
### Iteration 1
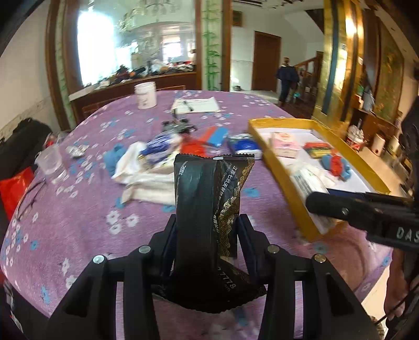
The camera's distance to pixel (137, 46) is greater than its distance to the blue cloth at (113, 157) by 748 mm.
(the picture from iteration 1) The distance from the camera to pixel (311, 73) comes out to 2496 mm.

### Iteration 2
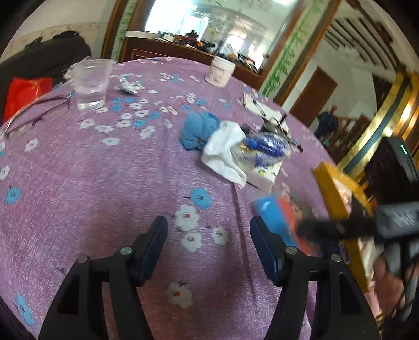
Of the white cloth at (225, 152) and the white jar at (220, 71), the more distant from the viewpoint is the white jar.
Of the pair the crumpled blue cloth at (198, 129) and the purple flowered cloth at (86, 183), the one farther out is the crumpled blue cloth.
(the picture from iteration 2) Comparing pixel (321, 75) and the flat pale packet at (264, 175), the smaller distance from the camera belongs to the flat pale packet at (264, 175).
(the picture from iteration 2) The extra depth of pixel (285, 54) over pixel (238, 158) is 791 mm.

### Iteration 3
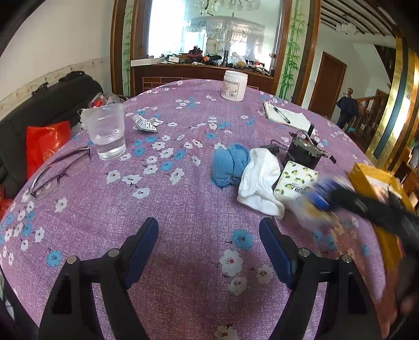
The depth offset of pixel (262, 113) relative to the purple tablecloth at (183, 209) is 295 mm.
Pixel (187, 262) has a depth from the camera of 131 mm.
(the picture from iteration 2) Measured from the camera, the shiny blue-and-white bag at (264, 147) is 192 mm away.
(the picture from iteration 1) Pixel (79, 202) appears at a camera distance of 221 mm.
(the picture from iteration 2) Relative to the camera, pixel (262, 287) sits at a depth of 116 mm.
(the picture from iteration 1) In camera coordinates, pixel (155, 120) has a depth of 492 mm.
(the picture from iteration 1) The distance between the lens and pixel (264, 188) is 252 mm.
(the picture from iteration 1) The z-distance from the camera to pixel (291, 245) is 171 mm.
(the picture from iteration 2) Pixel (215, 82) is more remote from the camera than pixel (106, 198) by 403 mm.
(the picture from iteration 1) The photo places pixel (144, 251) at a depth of 72 mm.
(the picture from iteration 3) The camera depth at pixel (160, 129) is 314 mm.
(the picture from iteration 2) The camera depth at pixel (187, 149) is 212 mm.
